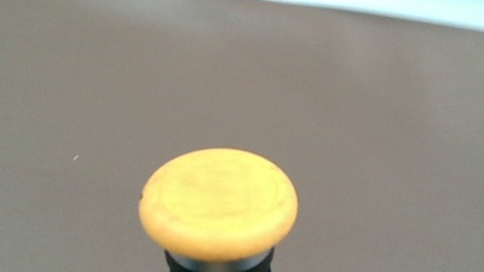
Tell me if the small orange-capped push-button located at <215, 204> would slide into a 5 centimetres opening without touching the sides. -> Yes
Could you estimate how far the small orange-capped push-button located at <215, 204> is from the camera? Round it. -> 11 centimetres
